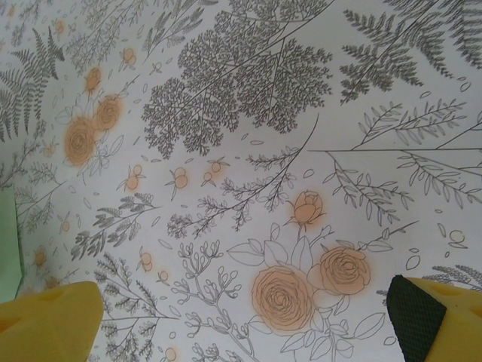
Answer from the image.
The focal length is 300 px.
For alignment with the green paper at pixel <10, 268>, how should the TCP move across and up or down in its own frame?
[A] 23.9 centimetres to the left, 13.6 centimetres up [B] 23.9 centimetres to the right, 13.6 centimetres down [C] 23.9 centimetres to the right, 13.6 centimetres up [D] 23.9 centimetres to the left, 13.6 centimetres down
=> D
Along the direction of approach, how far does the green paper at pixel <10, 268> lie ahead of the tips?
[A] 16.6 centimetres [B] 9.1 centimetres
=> A
